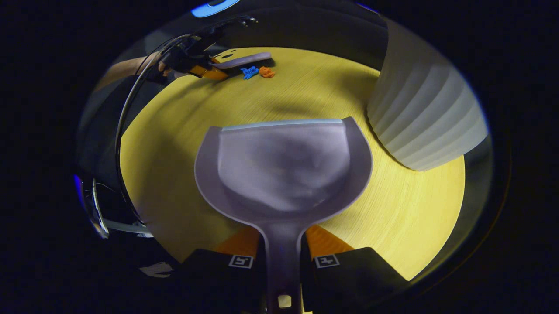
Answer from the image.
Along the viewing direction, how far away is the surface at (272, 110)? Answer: It's roughly 21.5 centimeters from the lens.
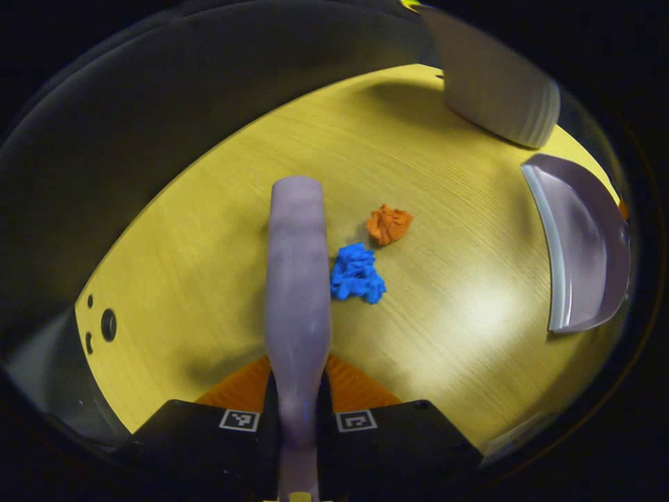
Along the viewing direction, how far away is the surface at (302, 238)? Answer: It's roughly 11.7 centimeters from the lens.
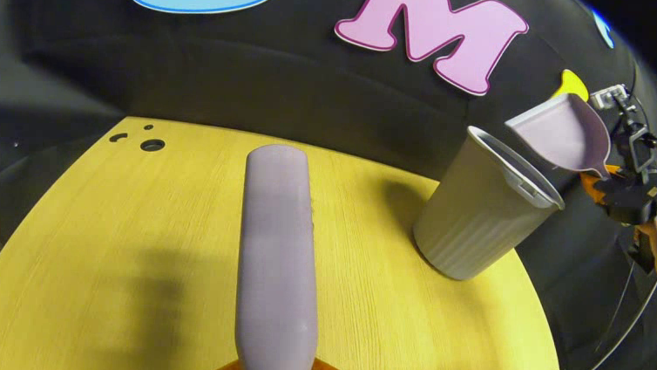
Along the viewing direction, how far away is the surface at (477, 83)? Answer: It's roughly 54.6 centimeters from the lens.
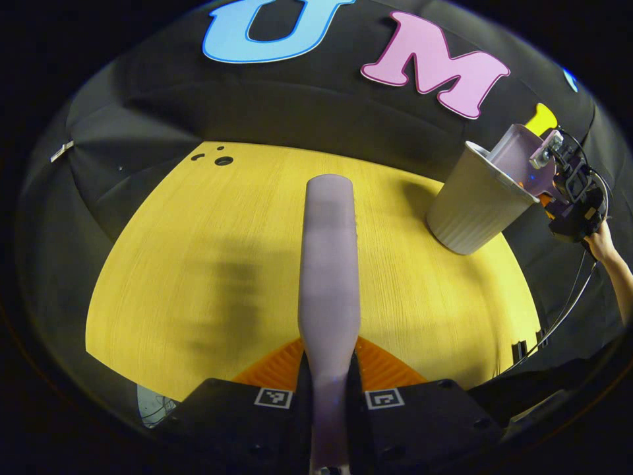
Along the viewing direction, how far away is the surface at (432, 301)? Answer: It's roughly 33.9 centimeters from the lens.
